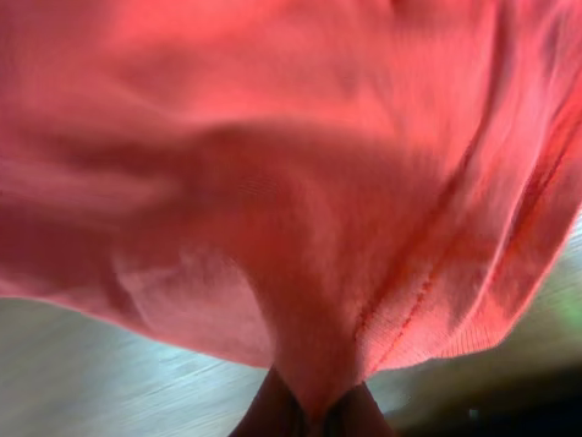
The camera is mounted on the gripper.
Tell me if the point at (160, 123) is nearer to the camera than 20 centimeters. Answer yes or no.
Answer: yes
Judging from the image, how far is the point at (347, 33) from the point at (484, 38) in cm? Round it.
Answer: 4
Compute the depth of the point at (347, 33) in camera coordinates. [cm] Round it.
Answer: 10
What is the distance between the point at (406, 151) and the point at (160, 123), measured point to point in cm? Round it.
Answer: 8
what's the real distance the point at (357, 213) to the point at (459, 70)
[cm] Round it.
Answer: 5
